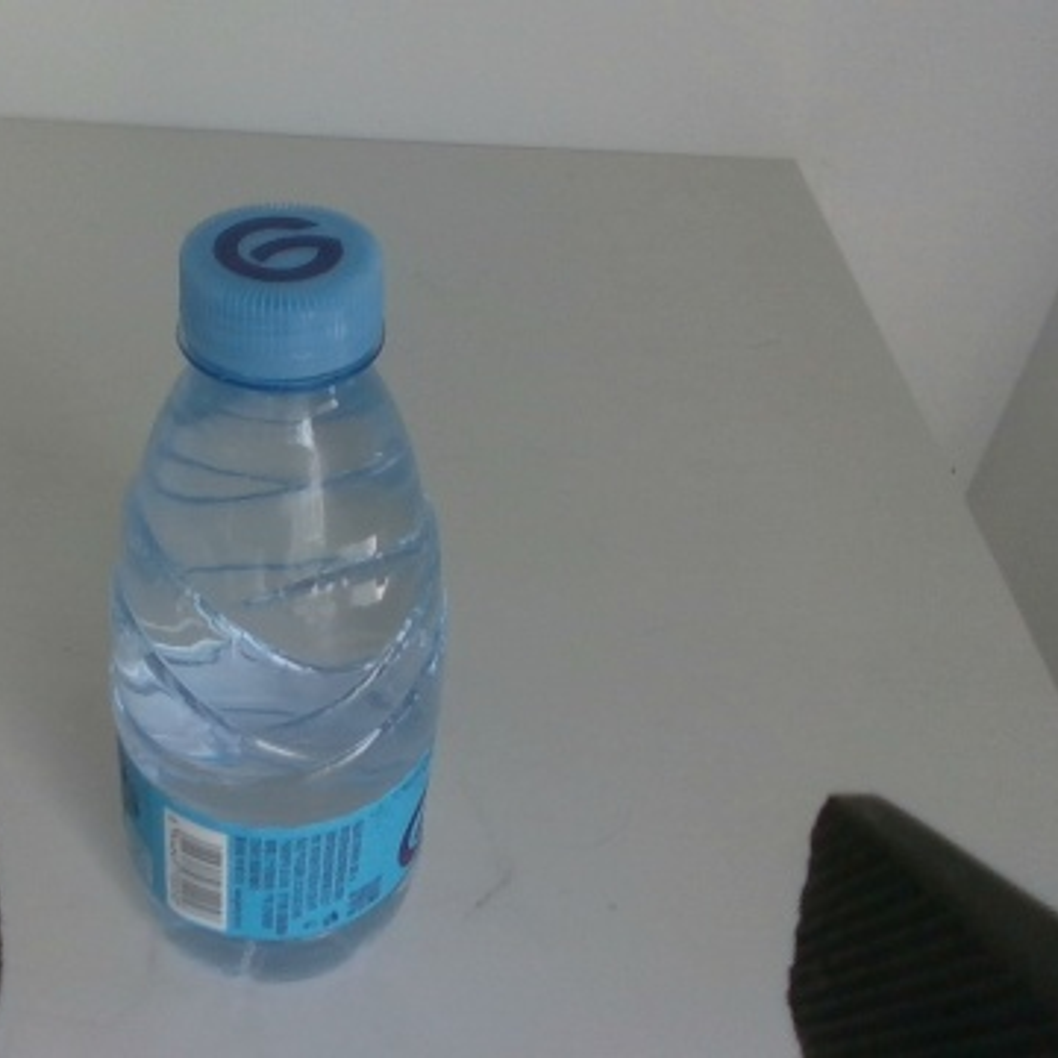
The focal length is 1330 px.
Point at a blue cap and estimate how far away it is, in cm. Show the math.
Position in the image: (280, 263)
Edge pixels: (180, 296), (383, 296)
Span in the image = 383 − 180 = 203 px
Real span ≈ 3.0 cm
Depth = focal length × real span ÷ span in the image = 1330 × 3.0 ÷ 203 = 19.7 cm
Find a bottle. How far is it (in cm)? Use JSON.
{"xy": [280, 601], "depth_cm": 21.9}
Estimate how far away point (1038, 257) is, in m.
0.643
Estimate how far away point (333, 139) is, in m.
0.592
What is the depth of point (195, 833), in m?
0.256
